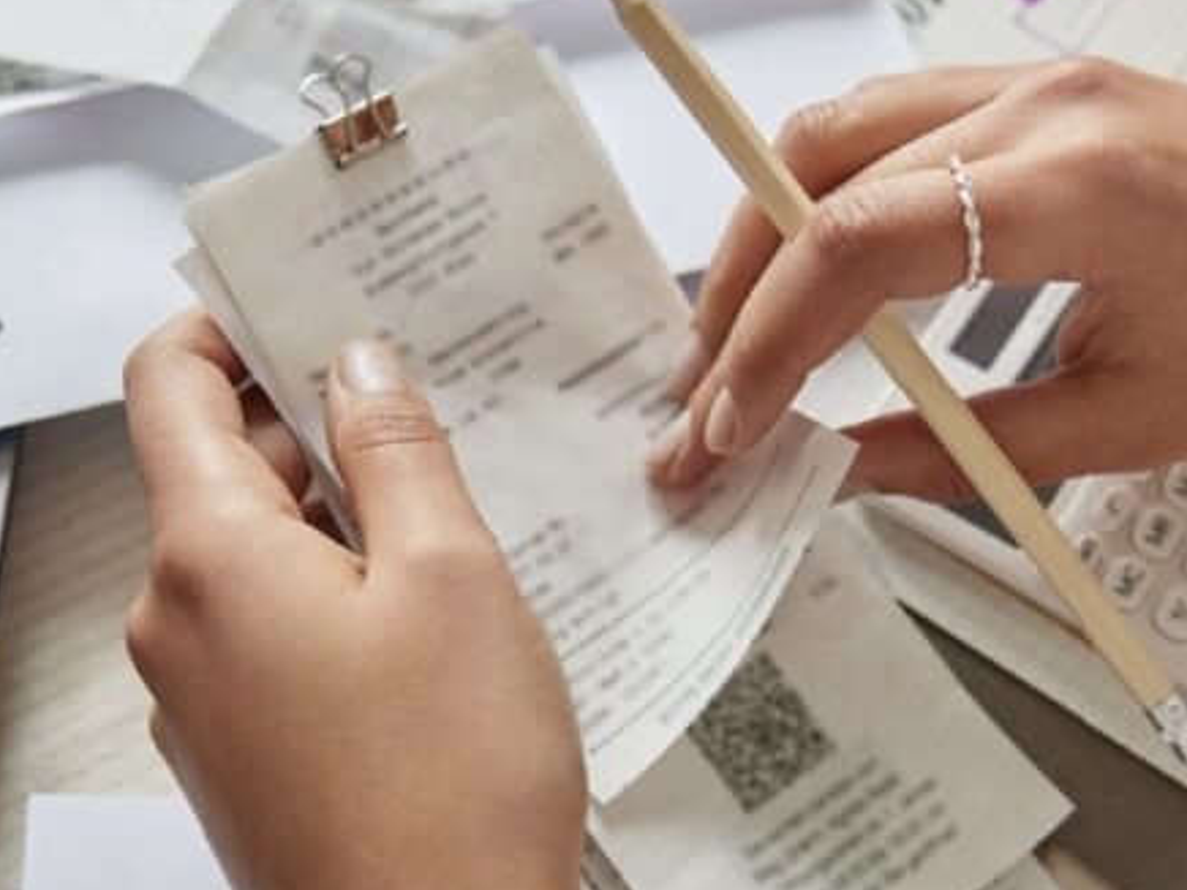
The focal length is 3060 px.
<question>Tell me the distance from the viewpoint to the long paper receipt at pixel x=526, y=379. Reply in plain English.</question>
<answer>Roughly 579 mm.</answer>
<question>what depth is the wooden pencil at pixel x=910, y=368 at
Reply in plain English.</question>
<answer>Close to 565 mm.</answer>
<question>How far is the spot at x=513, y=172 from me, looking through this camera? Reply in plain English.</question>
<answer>About 578 mm.</answer>
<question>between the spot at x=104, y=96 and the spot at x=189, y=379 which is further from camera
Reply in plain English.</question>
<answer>The spot at x=104, y=96, it's more distant.</answer>
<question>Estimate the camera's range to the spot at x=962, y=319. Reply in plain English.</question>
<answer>The spot at x=962, y=319 sits about 635 mm away.</answer>
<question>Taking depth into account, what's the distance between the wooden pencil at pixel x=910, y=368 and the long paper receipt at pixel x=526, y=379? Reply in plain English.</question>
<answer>They're about 73 mm apart.</answer>
